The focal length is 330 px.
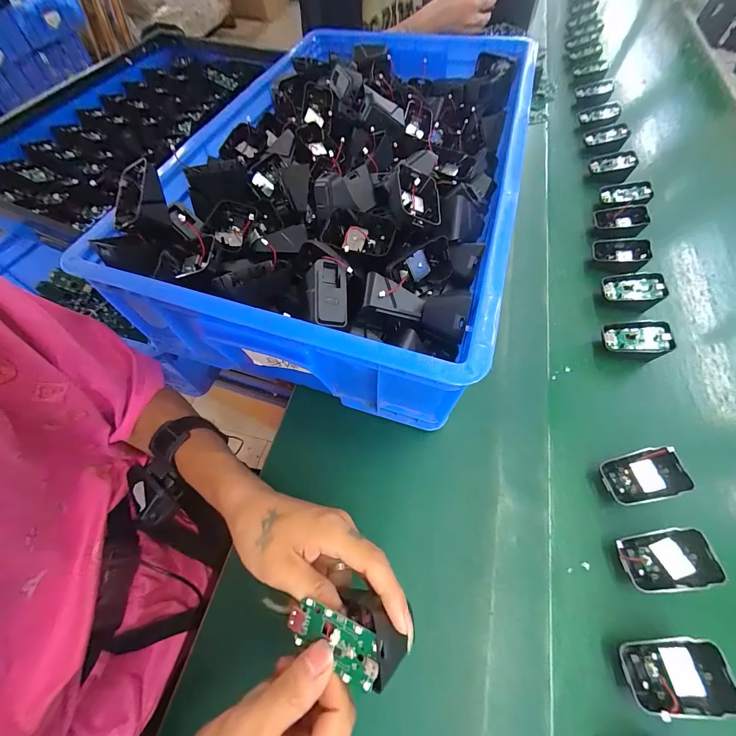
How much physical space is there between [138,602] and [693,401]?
66.4 cm

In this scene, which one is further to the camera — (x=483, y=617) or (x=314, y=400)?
(x=314, y=400)

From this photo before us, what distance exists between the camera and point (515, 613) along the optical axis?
0.291 m

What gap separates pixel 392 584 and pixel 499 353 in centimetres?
28.7

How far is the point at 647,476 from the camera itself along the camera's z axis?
330 mm

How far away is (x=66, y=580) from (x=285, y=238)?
0.393 m

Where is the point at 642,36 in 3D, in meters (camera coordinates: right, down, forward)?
(1.027, -1.242, 1.243)

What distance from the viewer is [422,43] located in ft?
1.896

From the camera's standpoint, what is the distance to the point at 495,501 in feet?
1.110

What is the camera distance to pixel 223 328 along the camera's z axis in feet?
0.971

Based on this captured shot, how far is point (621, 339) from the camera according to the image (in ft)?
1.352

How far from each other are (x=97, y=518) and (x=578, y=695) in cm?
48.0

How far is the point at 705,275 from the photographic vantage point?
1.595ft

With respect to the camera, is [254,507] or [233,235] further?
[233,235]

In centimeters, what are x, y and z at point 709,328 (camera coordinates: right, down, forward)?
(45.9, -5.3, 44.6)

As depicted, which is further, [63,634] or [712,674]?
[63,634]

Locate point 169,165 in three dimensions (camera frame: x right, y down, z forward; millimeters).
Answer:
(-234, -239, 391)

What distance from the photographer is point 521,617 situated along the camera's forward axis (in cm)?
28.9

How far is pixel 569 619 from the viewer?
299 millimetres

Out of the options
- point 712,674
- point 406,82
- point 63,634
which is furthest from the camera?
point 406,82

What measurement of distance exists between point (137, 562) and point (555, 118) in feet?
3.639

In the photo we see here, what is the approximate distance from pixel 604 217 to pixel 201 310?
602mm

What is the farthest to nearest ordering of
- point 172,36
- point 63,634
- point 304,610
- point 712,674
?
point 172,36, point 63,634, point 712,674, point 304,610
